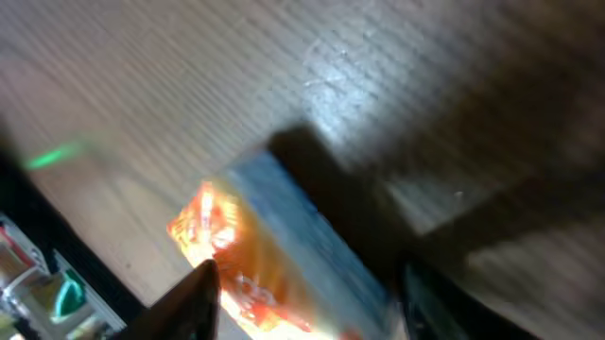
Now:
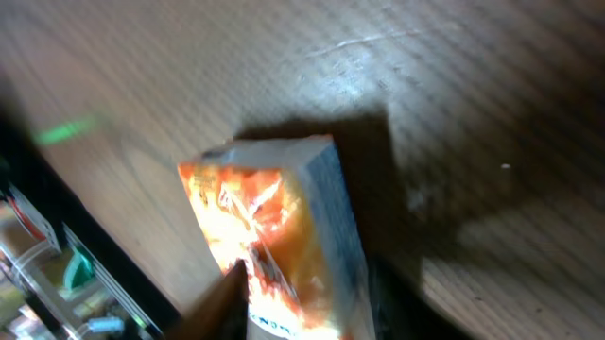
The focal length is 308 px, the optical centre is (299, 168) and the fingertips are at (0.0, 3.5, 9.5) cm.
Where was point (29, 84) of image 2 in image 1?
[16, 112]
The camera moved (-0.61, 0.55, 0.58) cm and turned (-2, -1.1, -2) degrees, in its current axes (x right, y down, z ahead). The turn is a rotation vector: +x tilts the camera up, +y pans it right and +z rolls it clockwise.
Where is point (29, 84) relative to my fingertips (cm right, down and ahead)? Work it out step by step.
In image 1: (16, 112)
Lens distortion: small
Without the rotation = (16, 112) rotated by (2, 1.1, 2) degrees = (27, 92)
Parallax in y = 92 - 84 = 8 px, too small to triangulate
Estimated depth ≈ 22.1 cm
Right of the camera ≈ -19.6 cm
Down from the camera ≈ -6.1 cm
From the fingertips = (right, down, depth) - fingertips = (-19.6, -6.1, 22.1) - (0.0, 3.5, 9.5) = (-19.6, -9.6, 12.6) cm
Between the fingers? no
